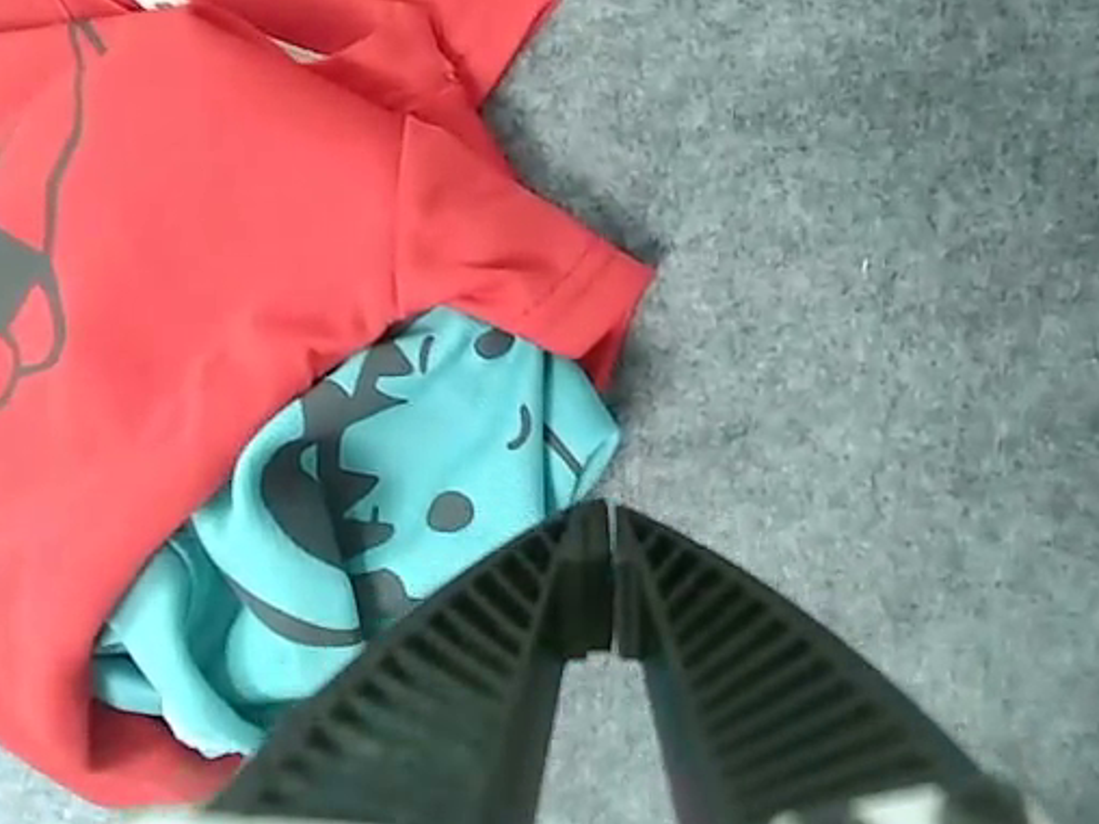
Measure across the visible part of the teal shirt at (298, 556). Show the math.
Real size ≈ 12.4 cm
Edge pixels: (108, 704), (556, 357)
Apparent size = √((556 - 108)² + (704 - 357)²) = 567 px
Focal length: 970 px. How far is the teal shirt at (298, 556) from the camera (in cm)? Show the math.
Distance = focal length × real size / apparent size = 970 × 12.4 / 567 = 21.2 cm
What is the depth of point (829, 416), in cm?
25.3
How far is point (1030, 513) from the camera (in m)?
0.25
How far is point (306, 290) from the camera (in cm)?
21.2
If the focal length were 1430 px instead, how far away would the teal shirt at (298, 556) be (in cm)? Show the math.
Distance = focal length × real size / apparent size = 1430 × 12.4 / 567 = 31.3 cm
